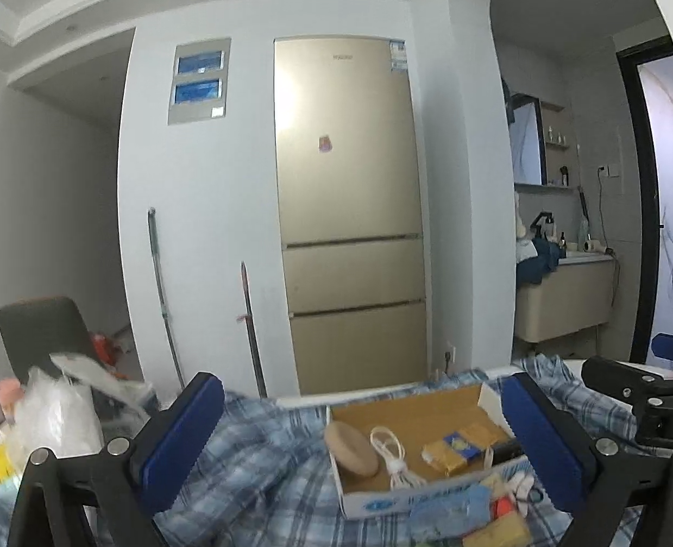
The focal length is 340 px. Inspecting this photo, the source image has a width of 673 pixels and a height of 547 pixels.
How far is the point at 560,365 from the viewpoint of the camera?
489 mm

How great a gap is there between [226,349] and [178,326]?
0.29m

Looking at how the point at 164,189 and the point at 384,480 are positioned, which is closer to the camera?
the point at 384,480

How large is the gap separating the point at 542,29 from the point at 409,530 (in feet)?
8.34

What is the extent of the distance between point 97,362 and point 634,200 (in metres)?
2.74

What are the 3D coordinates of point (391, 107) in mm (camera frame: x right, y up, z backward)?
(197, 626, -1138)

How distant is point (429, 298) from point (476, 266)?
19.49 inches

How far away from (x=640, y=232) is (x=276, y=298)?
2175 mm

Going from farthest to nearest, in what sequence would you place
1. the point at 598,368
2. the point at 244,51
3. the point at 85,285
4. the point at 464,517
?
the point at 85,285
the point at 244,51
the point at 464,517
the point at 598,368

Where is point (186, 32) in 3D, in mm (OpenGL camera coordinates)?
(-904, 1388, -1417)

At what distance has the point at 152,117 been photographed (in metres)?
1.47

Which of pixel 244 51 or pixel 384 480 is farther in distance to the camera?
pixel 244 51

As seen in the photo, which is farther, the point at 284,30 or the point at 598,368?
the point at 284,30

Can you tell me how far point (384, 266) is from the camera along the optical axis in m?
1.21

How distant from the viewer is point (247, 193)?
160.2 cm

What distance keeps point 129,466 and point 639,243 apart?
2301mm

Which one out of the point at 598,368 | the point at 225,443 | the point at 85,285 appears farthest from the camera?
the point at 85,285

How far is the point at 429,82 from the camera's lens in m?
1.51

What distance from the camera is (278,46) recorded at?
1.05m

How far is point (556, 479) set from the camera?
2.35 inches

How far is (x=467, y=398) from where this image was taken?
0.46 m

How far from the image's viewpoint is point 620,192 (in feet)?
4.88

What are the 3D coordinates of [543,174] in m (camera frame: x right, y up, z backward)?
(1.319, 0.646, -1.778)
